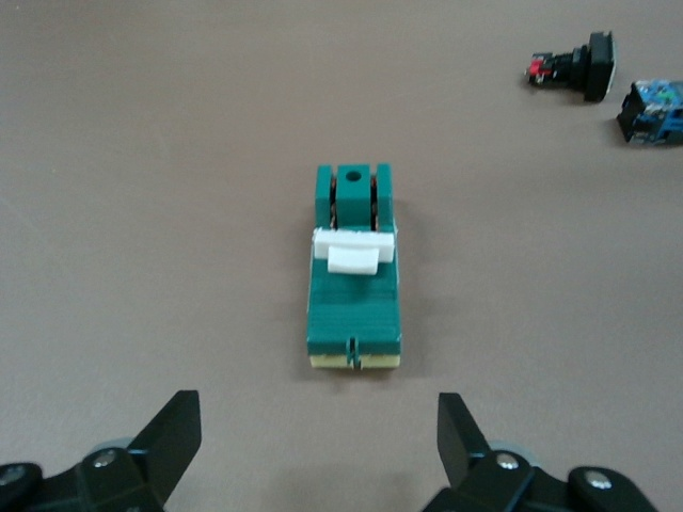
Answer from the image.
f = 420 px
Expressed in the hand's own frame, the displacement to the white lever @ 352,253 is 0.014 m to the right, 0.063 m up and 0.031 m forward.
